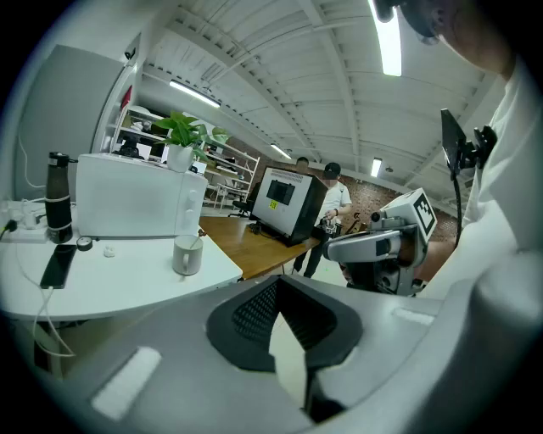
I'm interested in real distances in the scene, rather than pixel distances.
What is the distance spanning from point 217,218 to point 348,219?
4.282 metres

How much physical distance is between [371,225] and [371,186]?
482.9 cm

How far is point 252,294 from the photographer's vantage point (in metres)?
0.076

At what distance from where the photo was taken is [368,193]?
373.2 cm

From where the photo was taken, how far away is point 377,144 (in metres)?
2.343

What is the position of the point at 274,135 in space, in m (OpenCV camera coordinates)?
(0.022, -2.763, 3.946)

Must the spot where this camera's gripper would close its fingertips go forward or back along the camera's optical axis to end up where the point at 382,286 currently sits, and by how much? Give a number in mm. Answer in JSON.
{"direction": "forward", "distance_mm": 49}

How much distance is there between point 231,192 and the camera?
3657 millimetres

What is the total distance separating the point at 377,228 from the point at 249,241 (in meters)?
0.643

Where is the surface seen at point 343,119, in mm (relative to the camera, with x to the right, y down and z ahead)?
(1447, -2009, 2108)

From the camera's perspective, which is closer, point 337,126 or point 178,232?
point 178,232

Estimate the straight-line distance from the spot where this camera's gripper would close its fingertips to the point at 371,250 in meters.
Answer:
0.120

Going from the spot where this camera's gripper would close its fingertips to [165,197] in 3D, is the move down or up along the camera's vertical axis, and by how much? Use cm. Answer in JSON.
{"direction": "up", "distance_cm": 11.6}

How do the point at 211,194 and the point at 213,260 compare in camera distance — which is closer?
the point at 213,260

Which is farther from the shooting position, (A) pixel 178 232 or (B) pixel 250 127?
(B) pixel 250 127

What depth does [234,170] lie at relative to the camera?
3.639 m

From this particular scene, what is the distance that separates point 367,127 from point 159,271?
11.486 feet

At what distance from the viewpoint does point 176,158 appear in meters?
0.338

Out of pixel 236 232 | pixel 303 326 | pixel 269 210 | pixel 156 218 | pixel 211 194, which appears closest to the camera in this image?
pixel 303 326

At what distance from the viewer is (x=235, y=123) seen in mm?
3572

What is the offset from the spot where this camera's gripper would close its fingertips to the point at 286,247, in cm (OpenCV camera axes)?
(7.3, 15.5, 70.1)

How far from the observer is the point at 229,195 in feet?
11.990

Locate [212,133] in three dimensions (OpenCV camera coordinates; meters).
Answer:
(-0.198, -0.267, 0.348)

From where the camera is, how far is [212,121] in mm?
3221

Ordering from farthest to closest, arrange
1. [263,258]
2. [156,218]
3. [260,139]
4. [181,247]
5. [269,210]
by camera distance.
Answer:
[260,139], [269,210], [263,258], [156,218], [181,247]

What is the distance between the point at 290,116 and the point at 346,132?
1407mm

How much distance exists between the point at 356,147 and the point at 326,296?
3.732 meters
